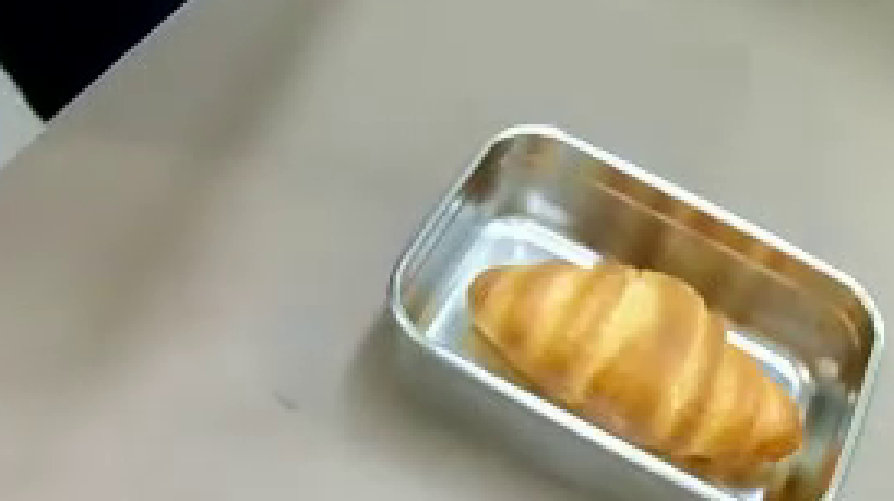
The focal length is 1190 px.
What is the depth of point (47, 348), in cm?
44.8
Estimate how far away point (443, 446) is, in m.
0.459
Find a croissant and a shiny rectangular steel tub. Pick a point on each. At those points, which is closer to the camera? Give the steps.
Croissant: at (623, 345), depth ≈ 45.6 cm
Shiny rectangular steel tub: at (541, 198), depth ≈ 50.6 cm
Compare the depths: 45.6 < 50.6
Closer: croissant
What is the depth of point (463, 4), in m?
0.619
